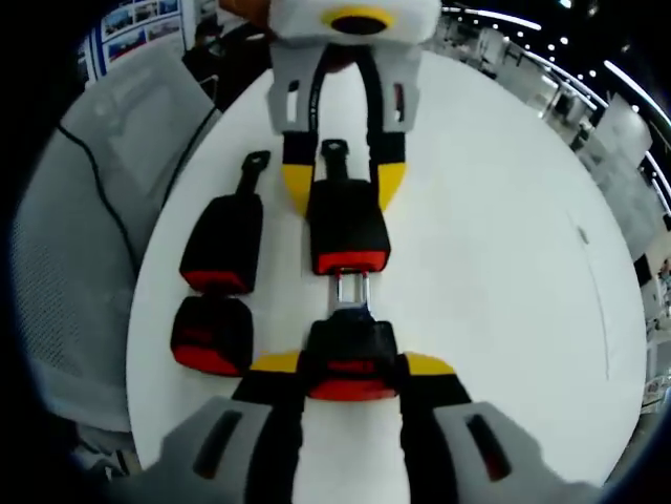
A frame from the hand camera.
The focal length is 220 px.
The range from the camera to the point at (179, 179) is 19.7 centimeters.
The range from the camera to the point at (314, 71) is 9.7 centimeters.
The range from the camera to the point at (333, 182) is 16.5 centimeters.
